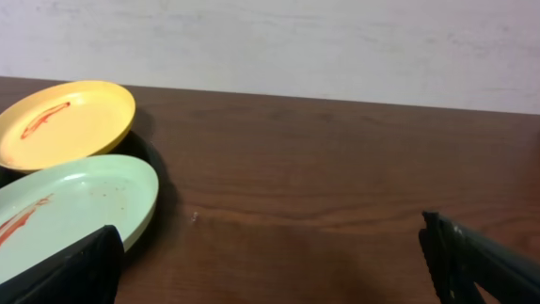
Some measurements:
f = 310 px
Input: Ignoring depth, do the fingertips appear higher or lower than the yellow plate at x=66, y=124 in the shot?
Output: lower
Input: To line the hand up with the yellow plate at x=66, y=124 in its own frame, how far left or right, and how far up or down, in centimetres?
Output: 27.8cm left and 9.4cm down
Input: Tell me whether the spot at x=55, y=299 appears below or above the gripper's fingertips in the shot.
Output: below
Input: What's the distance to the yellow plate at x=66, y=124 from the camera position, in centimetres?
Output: 42.4cm
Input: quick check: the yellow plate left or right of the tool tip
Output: left
